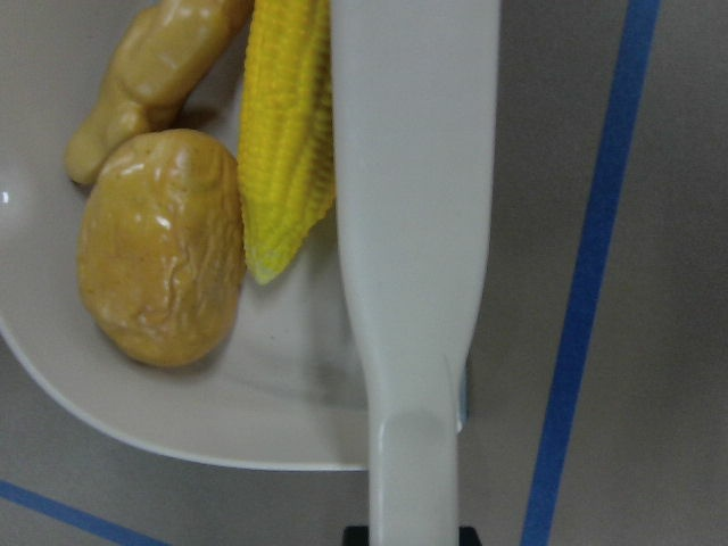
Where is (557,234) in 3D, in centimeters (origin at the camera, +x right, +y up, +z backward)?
(7.1, 1.3, -19.3)

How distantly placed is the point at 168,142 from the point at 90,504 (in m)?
0.193

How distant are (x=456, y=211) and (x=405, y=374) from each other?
0.135 ft

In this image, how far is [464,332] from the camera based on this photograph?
0.127 metres

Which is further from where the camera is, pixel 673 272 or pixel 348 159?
pixel 673 272

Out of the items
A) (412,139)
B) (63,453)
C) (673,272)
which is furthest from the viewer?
(63,453)

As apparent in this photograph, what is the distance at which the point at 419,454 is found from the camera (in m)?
0.127

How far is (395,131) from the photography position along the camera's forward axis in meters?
0.121

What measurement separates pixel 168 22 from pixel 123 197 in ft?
0.223

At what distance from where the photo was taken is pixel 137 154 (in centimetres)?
18.9

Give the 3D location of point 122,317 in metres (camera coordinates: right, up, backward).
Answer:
(-0.089, -0.017, -0.193)

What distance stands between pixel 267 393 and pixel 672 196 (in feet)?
0.541

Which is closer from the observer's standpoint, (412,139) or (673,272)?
(412,139)

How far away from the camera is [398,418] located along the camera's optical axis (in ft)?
0.416

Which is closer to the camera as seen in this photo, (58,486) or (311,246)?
(311,246)

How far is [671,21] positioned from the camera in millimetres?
176

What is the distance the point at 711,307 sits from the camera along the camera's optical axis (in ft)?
0.593

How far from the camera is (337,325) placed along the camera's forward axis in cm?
20.9

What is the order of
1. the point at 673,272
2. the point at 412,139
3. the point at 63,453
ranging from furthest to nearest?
the point at 63,453 → the point at 673,272 → the point at 412,139

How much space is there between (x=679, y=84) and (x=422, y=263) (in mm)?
123

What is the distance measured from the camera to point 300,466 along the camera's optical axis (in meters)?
0.172

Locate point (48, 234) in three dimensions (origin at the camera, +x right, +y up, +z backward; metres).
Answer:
(-0.126, 0.014, -0.208)

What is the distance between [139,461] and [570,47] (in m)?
0.259
